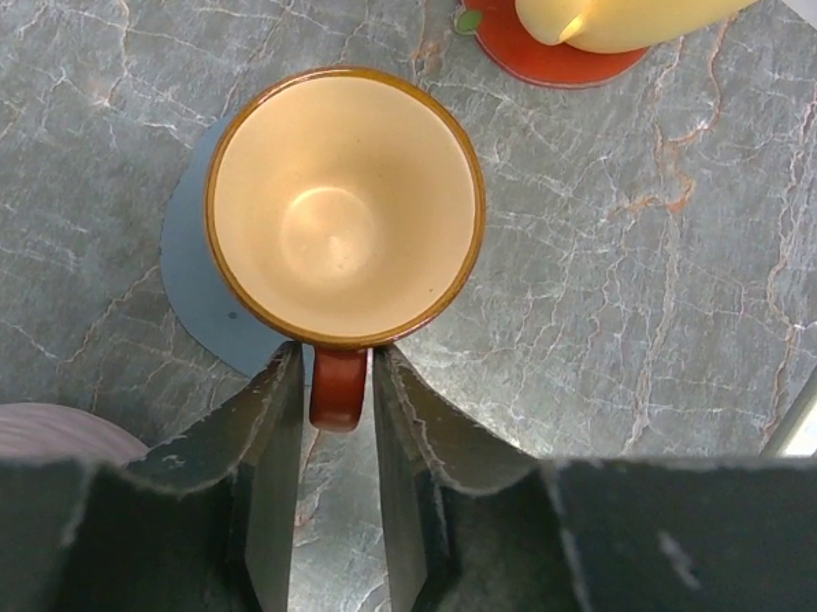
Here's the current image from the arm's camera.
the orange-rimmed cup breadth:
6.0 cm
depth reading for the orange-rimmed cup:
13.4 cm
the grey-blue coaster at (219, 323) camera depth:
18.4 cm
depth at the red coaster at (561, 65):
20.0 cm
